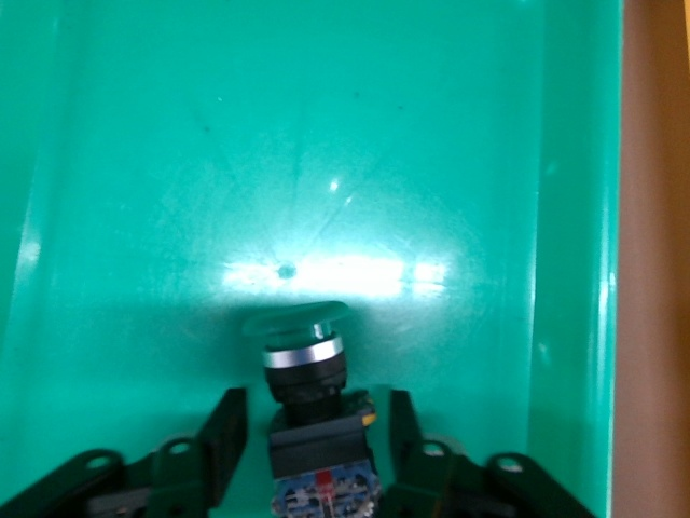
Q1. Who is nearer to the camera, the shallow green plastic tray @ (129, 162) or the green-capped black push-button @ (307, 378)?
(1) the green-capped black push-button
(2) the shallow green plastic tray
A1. (1)

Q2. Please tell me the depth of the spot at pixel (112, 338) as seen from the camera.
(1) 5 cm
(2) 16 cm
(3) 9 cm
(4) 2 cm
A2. (2)

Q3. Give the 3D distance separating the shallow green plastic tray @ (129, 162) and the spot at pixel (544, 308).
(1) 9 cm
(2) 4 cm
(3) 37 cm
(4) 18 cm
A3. (4)

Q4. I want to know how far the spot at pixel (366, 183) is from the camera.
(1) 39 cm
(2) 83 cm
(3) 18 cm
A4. (3)

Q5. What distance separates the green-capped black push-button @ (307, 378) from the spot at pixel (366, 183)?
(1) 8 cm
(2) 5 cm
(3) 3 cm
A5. (1)

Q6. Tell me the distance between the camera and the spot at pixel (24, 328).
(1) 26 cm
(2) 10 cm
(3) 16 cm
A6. (3)

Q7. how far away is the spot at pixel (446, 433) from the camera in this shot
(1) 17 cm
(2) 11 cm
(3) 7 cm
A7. (1)

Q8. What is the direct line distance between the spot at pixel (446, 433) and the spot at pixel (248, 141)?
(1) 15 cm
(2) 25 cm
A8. (1)

